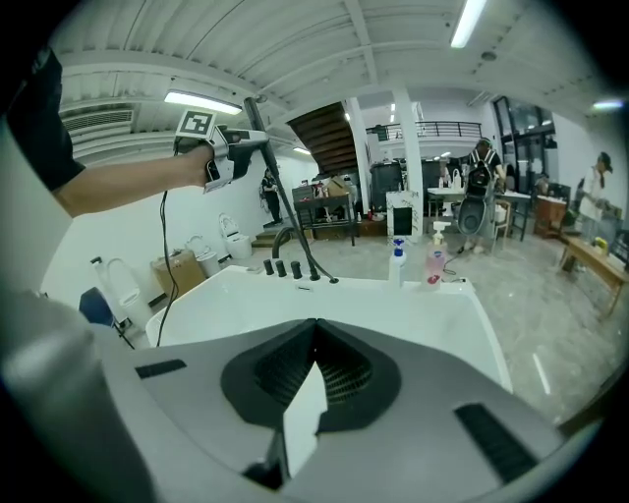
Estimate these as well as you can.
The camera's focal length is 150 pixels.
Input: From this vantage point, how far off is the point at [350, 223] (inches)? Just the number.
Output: 90.3
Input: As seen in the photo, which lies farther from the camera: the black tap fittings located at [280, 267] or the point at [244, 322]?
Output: point at [244, 322]
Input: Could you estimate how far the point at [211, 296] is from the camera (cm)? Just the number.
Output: 87.6
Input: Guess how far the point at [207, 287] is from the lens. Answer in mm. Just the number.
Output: 874
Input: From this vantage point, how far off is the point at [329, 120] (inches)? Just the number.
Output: 103.3
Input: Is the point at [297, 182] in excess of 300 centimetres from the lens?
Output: Yes.
